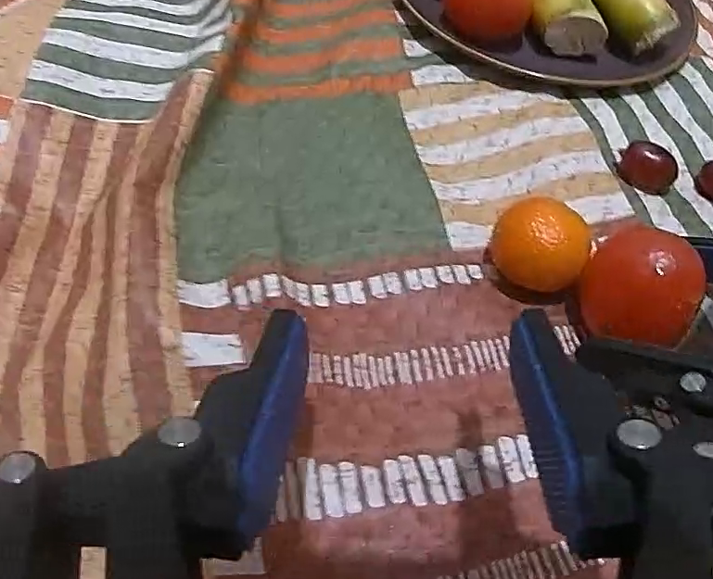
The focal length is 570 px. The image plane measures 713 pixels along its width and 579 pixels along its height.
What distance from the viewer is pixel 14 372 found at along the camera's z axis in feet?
0.65

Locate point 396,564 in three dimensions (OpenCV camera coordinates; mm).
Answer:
(9, 80, 150)

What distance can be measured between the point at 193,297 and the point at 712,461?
6.71 inches

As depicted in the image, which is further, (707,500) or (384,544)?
(384,544)

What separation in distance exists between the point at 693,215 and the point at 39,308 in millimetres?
282

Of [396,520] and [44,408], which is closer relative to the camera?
[396,520]

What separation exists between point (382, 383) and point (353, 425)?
0.02 meters

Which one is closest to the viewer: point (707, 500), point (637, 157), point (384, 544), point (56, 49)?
point (707, 500)

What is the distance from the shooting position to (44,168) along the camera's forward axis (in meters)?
0.24

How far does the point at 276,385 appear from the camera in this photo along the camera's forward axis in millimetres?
101

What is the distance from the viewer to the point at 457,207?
0.751ft

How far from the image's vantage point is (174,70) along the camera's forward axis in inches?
10.84

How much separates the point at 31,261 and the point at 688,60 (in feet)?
1.18

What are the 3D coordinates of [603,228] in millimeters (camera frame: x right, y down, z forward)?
(101, -23, 219)

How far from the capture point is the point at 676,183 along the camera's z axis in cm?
23.0

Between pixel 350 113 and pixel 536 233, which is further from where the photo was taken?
pixel 350 113

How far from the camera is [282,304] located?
199 millimetres

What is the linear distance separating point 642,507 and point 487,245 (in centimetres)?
16.0

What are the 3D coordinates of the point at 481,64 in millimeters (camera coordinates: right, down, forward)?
(65, -116, 275)

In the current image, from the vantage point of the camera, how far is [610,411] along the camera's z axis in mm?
87

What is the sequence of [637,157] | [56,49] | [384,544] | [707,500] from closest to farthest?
[707,500]
[384,544]
[637,157]
[56,49]

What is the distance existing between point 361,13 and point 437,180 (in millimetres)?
125

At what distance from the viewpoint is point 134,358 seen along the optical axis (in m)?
0.19
